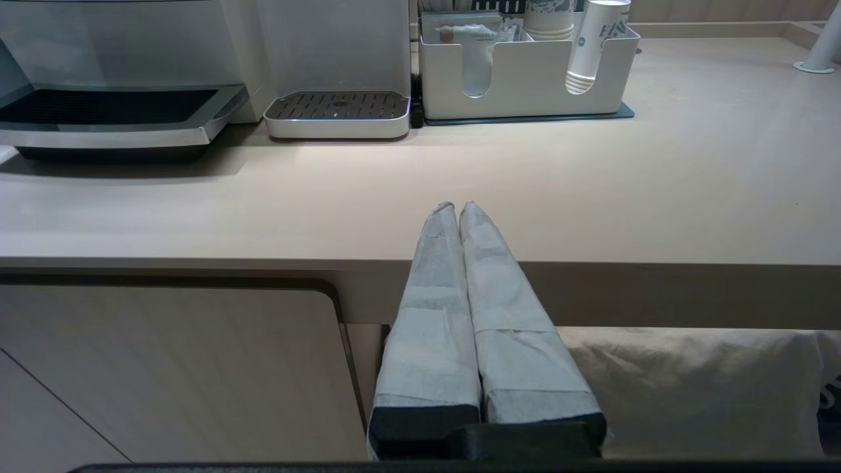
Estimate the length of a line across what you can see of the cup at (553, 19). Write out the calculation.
Actual size ≈ 6.5 cm
Endpoints: (524, 19), (572, 19)
Size in pixels = 572 - 524 = 48 px
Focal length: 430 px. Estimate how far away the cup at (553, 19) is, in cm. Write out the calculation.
Depth = focal length · actual size / size in pixels = 430 · 6.5 / 48 = 58.2 cm
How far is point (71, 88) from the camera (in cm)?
55.8
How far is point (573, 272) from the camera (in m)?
0.384
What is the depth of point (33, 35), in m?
0.518
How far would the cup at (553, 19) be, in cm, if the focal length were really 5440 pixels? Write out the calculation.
Depth = focal length · actual size / size in pixels = 5440 · 6.5 / 48 = 736.7 cm
